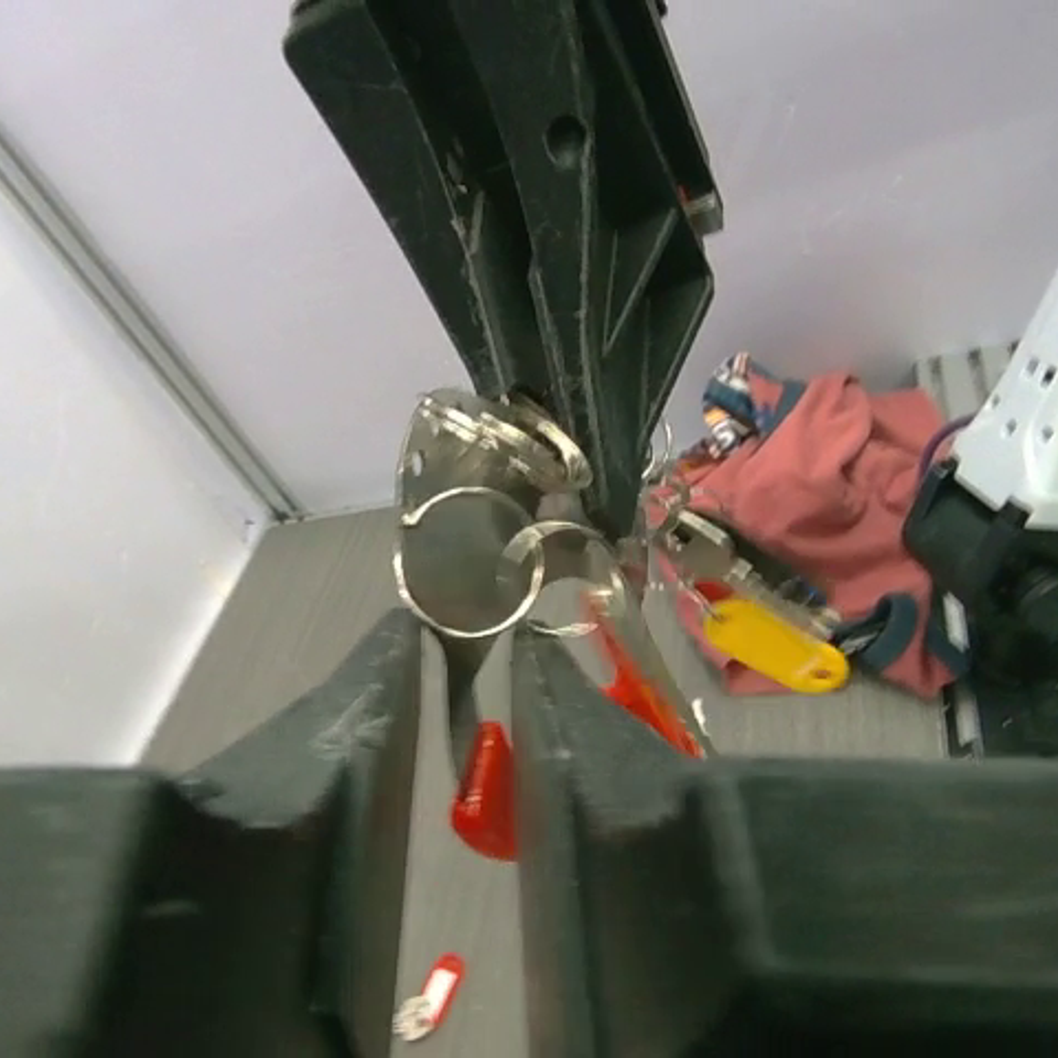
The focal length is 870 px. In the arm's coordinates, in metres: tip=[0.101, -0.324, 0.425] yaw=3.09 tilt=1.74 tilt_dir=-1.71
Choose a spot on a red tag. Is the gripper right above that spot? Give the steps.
Red tag: at (481, 816)
Spot straight below the gripper: (461, 630)
Offset right in the image ≈ -0.005 m, ignoring height (the point only appears right of the landing spot because of the viewpoint)
Offset up in the image ≈ -0.026 m
Image right, in the arm's axes = (cos(yaw), sin(yaw)) = (cos(3.09), sin(3.09)) = (-0.999, 0.052)
Image up, in the arm's axes = (-sin(yaw), cos(yaw)) = (-0.052, -0.999)
Move = offset right · image right + offset up · image up = -0.005 · (-0.999, 0.052) + (-0.026) · (-0.052, -0.999) = (0.006, 0.026) m
Target = tip + move = (0.101, -0.324) + (0.006, 0.026) = (0.107, -0.298) m
Distance to move = √(0.006² + 0.026²) = 0.027 m
Lined up (within 0.02 m)? 0.027 ≥ 0.02, so no
